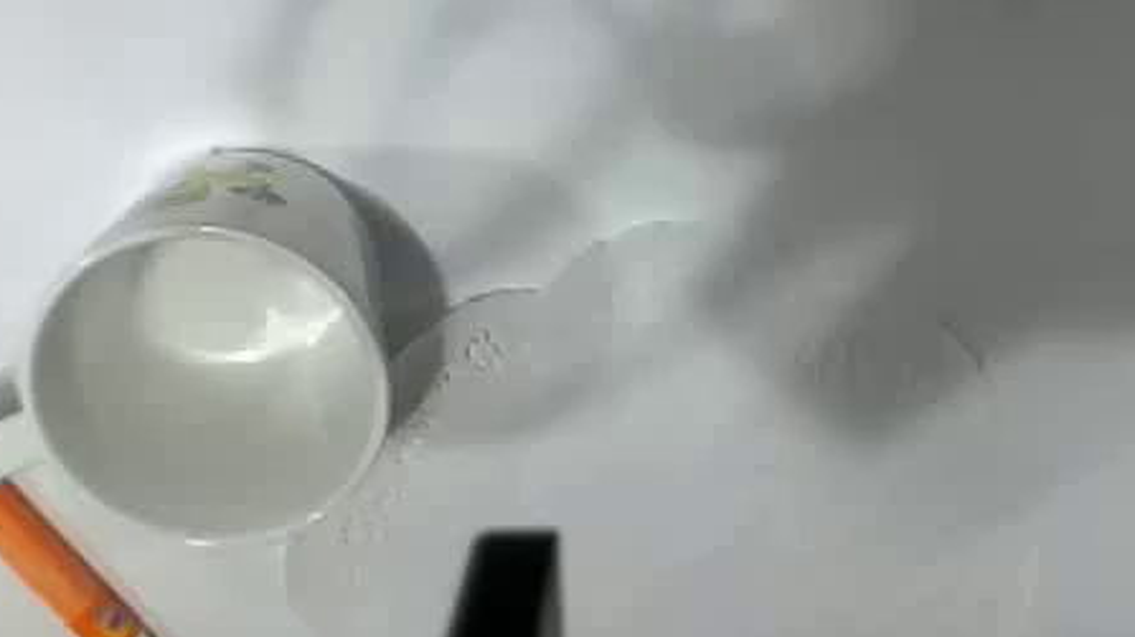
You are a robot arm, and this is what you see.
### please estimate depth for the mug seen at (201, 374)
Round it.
22 inches, roughly.

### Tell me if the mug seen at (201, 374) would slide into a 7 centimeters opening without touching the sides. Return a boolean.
False

